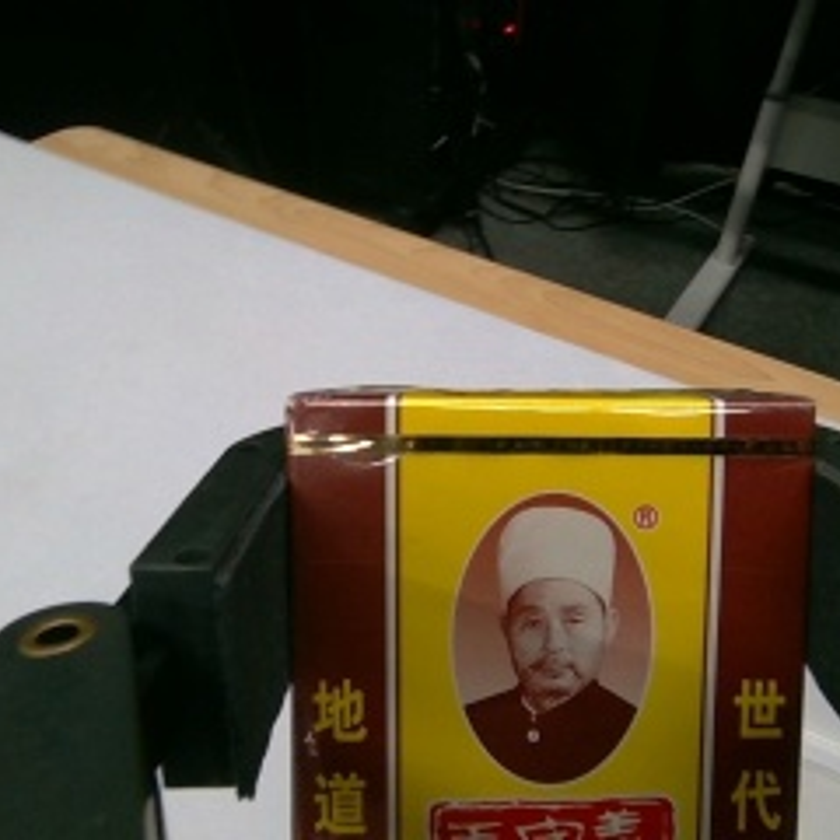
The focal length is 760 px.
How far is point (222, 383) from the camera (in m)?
0.35
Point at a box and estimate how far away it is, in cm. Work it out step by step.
Pixel: (551, 537)
Endpoints: (297, 612), (804, 618)
Size in the image = sqrt((804 - 297)^2 + (618 - 612)^2) = 507 px
Physical size ≈ 4.9 cm
Distance from the camera = focal length * physical size / size in the image = 760 * 4.9 / 507 = 7.3 cm
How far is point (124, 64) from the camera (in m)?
1.19
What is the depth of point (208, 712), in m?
0.06
